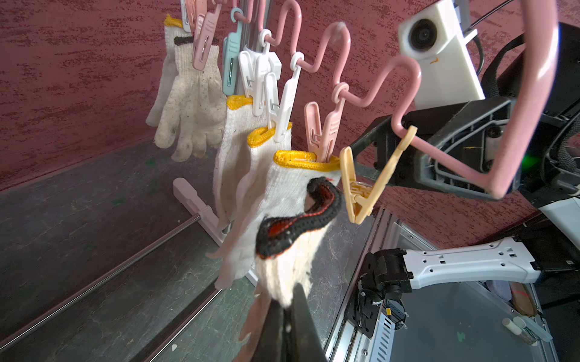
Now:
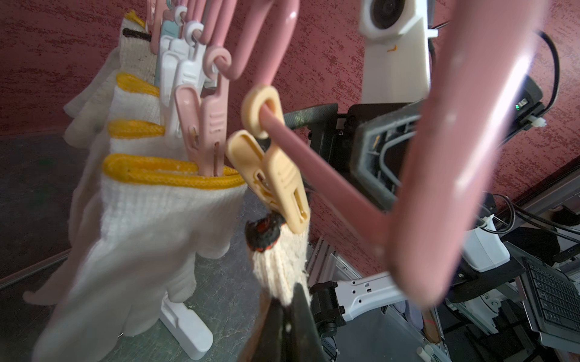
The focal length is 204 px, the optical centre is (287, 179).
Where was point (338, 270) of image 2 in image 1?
[403, 238]
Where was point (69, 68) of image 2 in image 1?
[152, 84]
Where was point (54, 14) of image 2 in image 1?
[137, 42]
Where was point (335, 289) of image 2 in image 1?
[404, 256]
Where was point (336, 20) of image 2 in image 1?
out of view
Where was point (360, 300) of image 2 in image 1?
[431, 270]
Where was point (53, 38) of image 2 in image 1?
[139, 62]
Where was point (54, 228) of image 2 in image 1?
[166, 211]
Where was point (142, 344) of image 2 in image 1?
[238, 296]
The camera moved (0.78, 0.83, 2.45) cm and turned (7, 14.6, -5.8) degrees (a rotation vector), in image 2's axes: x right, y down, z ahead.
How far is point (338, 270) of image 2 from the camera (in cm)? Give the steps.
Same point in image 1: (403, 238)
Lens distortion: small
Corrected for the turn = (403, 238) rotated by (-7, -14.6, 5.8) degrees = (338, 267)
Shift in y = 267 - 270 = -3 px, too small to triangulate
Depth ≈ 71.6 cm
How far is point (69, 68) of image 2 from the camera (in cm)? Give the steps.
Same point in image 1: (152, 84)
Lens distortion: small, but non-square pixels can throw off triangulation
Depth ≈ 46.8 cm
